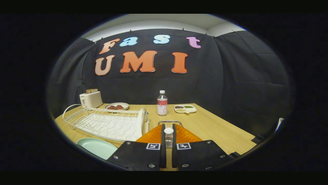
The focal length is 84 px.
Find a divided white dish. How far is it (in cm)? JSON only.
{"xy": [185, 108], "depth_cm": 57.7}
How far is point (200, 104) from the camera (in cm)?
79.3
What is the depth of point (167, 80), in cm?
72.4
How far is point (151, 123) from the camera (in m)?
0.393
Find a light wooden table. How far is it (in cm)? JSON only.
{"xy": [217, 128], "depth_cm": 32.3}
